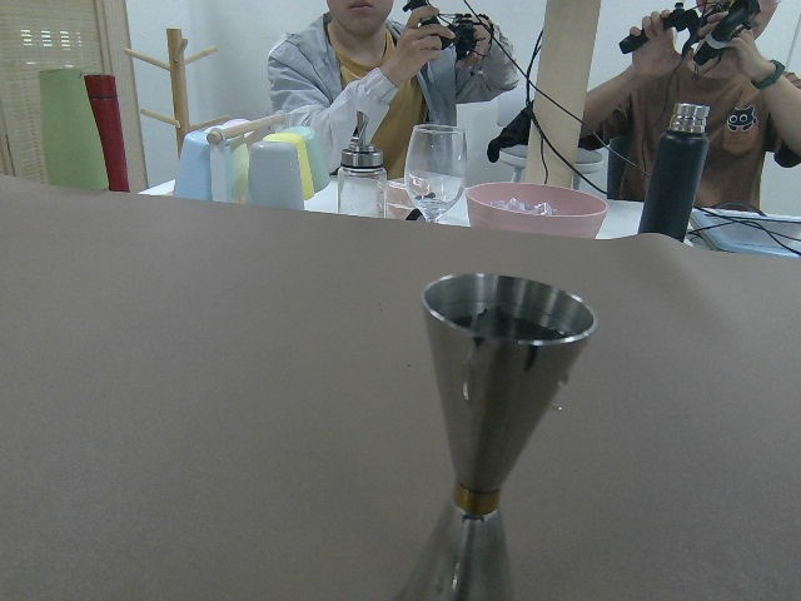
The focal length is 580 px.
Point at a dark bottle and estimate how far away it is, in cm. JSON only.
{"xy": [673, 169], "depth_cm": 87.0}
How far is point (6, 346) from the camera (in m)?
0.351
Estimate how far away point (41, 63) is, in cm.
149.5
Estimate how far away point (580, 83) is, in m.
1.109
